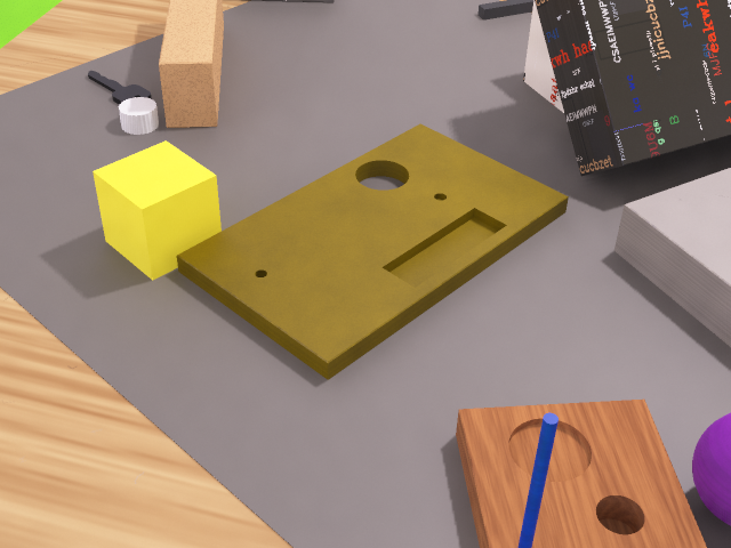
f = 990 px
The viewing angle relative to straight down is 51°.
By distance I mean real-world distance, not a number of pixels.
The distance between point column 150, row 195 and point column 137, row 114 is 12.5 cm.
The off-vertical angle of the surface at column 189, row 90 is 0°.
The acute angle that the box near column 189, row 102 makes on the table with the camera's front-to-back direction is 6°.
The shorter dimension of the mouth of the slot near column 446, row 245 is 2.0 cm.
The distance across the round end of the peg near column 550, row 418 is 0.4 cm.
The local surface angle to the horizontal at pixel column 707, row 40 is 51°.
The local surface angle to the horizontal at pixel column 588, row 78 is 90°.
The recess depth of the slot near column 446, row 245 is 0.6 cm.
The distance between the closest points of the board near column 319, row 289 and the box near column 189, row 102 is 8.8 cm.
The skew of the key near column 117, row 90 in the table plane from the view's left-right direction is 43°.
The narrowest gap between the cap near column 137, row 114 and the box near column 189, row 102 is 0.5 cm.
